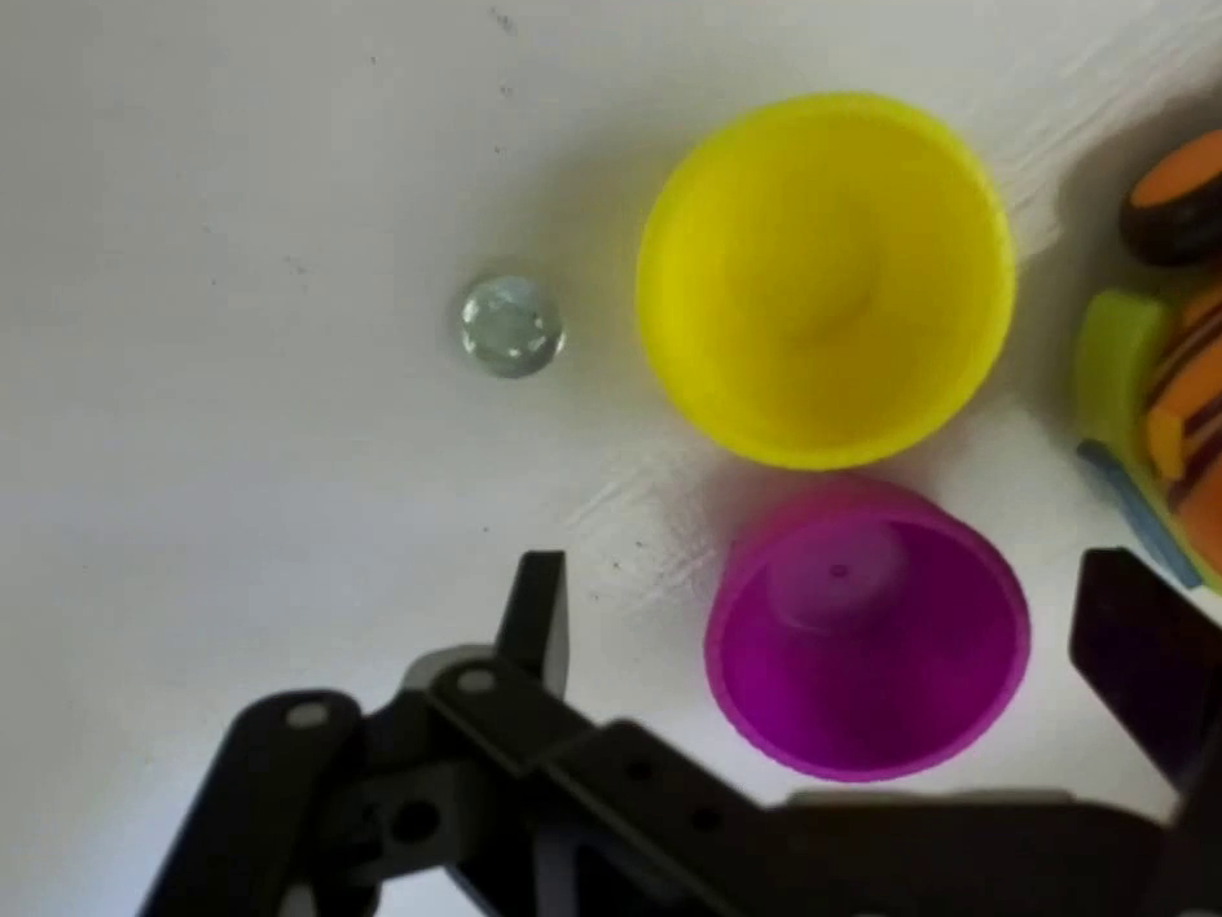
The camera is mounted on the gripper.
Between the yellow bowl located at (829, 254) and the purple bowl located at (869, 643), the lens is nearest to the yellow bowl.
